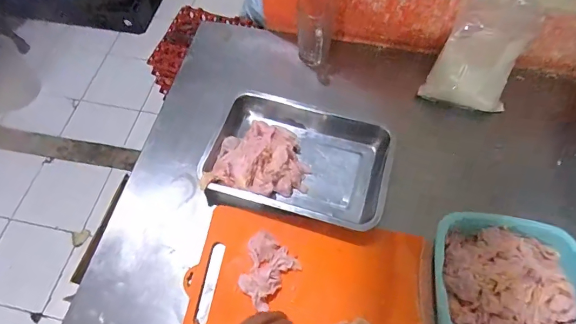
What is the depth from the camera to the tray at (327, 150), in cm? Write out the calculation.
Edges: (205, 149), (388, 183)
Actual size parallel to the image plane ≈ 33.1 cm
Size in the image = √((388 − 205)² + (183 − 149)²) = 186 px
Focal length ≈ 390 px
Depth = focal length × actual size ÷ size in the image = 390 × 33.1 ÷ 186 = 69.4 cm
